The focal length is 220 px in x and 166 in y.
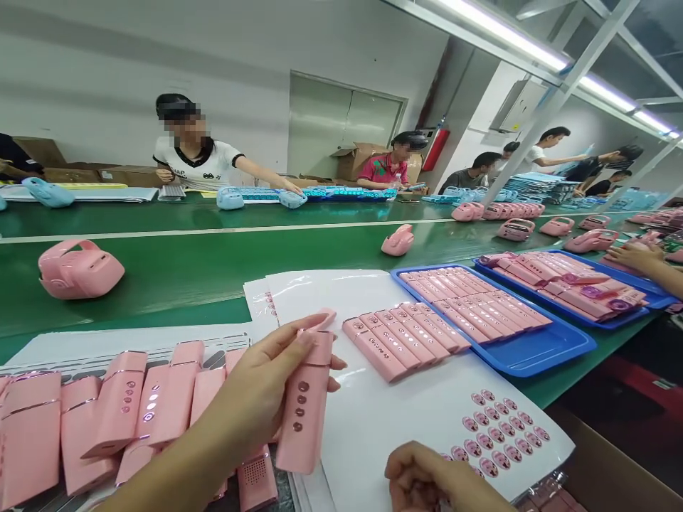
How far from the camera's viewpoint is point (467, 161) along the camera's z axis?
3343 mm

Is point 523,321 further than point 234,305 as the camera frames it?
Yes

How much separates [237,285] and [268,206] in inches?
32.18

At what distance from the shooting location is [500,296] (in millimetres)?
545

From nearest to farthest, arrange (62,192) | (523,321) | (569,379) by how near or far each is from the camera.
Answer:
(569,379) → (523,321) → (62,192)

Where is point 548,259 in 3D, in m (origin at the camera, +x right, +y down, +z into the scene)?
(0.586, 0.016, 0.673)

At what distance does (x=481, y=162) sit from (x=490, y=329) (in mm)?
2421

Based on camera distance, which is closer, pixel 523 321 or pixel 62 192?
pixel 523 321

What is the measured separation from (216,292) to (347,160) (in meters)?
3.495

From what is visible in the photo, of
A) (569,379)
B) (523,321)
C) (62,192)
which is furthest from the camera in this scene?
(62,192)

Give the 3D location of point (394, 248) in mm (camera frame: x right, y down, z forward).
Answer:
(160, -28, 688)

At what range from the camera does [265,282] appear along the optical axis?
1.500 feet

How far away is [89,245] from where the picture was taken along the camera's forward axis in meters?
0.379

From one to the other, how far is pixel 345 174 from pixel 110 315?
11.289ft

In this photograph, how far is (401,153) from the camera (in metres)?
1.718

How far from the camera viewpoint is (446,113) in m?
3.109

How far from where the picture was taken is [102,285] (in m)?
0.360

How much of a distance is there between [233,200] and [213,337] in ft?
2.631

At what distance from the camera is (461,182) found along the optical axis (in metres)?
2.598

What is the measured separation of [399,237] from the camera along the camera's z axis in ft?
2.201

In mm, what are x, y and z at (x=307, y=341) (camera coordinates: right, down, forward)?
(-28, 95, 181)

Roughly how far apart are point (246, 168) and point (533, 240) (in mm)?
1739
